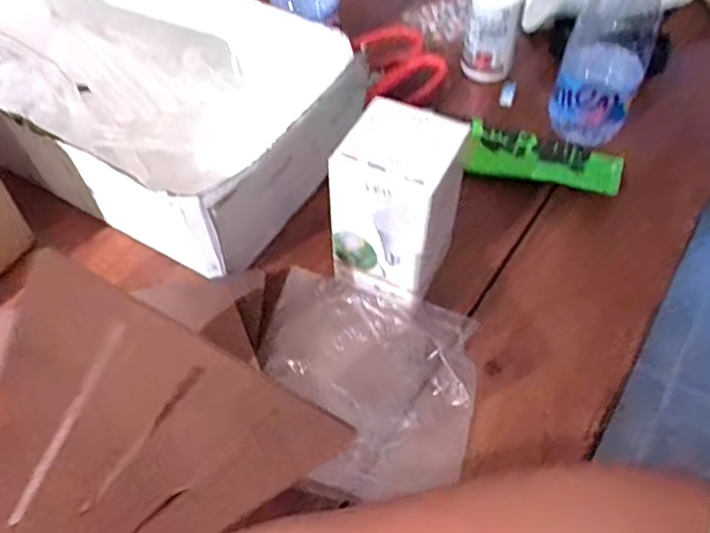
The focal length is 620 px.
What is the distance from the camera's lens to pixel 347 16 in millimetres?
717

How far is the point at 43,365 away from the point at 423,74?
0.45 m

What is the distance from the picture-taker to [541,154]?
1.696ft

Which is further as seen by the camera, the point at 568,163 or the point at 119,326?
the point at 568,163

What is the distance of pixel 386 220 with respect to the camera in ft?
1.25

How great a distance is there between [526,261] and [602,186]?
3.29 inches

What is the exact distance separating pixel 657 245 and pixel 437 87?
228 millimetres

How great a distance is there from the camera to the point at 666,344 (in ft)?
4.01

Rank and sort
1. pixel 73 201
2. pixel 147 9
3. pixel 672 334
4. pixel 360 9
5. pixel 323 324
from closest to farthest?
1. pixel 323 324
2. pixel 73 201
3. pixel 147 9
4. pixel 360 9
5. pixel 672 334

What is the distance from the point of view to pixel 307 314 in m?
0.43

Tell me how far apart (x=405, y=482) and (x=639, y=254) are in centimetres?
25.9

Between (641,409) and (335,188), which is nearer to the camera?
(335,188)

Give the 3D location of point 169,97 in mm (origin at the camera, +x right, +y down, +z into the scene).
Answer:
(-164, -149, 543)

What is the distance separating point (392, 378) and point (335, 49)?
0.858 feet

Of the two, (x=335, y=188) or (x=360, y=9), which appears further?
(x=360, y=9)

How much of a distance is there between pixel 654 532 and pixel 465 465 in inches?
4.21

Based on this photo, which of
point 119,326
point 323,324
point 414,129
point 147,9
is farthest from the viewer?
point 147,9

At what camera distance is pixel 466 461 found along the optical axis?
37.4 cm

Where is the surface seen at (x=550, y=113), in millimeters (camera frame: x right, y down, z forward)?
(172, -134, 544)

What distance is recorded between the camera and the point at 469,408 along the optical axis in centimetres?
39.3

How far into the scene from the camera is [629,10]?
47.9cm

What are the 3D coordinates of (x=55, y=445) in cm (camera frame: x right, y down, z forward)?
(-10.1, 6.0, 20.8)

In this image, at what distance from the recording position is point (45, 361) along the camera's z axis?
19.5 centimetres
